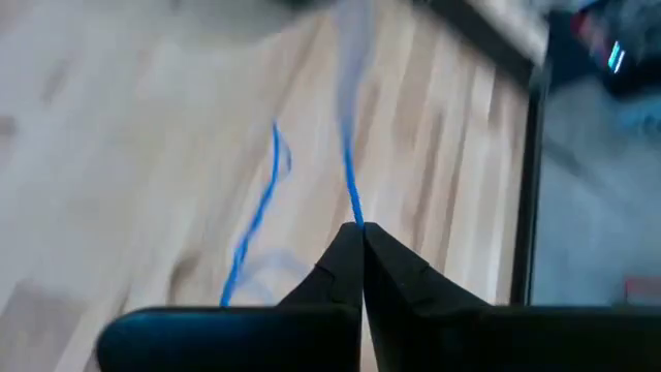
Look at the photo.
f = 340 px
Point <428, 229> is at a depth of 42.2 centimetres.
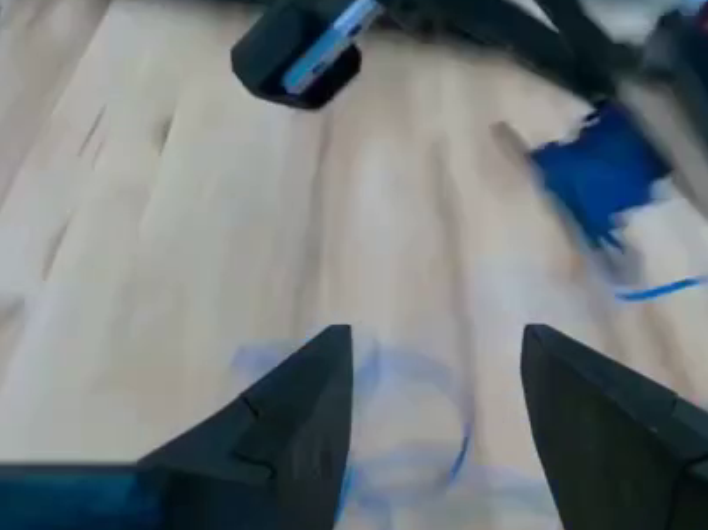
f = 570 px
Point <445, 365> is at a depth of 37.0 centimetres.
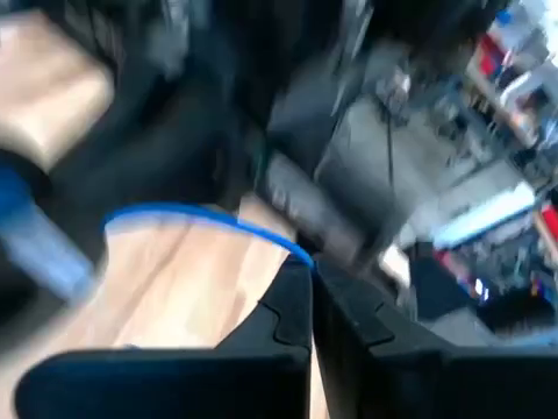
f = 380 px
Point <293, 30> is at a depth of 13.3 centimetres.
